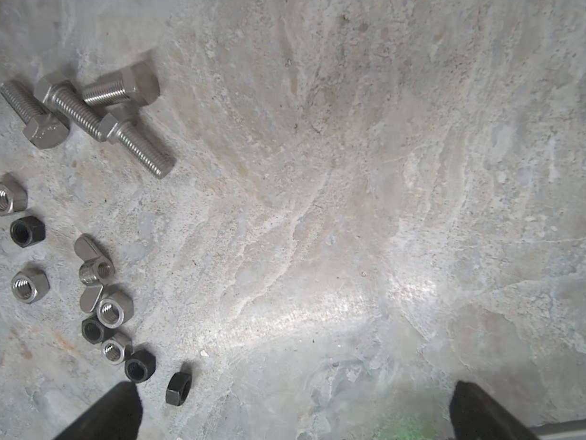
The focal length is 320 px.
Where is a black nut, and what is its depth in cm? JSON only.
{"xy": [29, 230], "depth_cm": 25.3}
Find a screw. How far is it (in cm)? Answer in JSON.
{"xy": [117, 125], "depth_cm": 21.8}
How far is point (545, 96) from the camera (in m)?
0.19
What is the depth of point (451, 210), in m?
0.21
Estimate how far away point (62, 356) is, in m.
0.28
